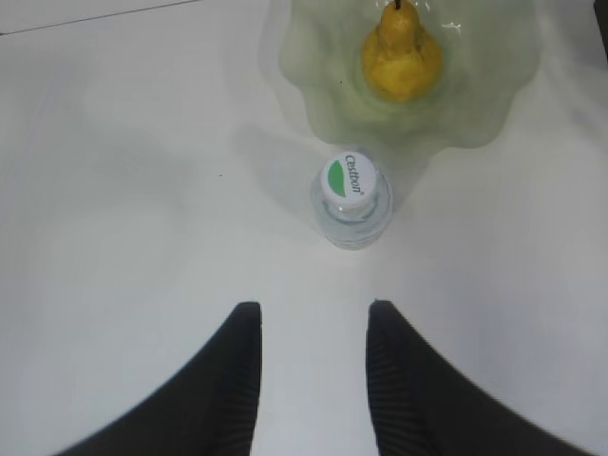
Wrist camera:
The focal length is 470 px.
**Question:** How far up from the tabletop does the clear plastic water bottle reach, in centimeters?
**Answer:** Approx. 17.6 cm

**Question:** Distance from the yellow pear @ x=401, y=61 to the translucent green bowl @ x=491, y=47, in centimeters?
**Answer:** Approx. 9.9 cm

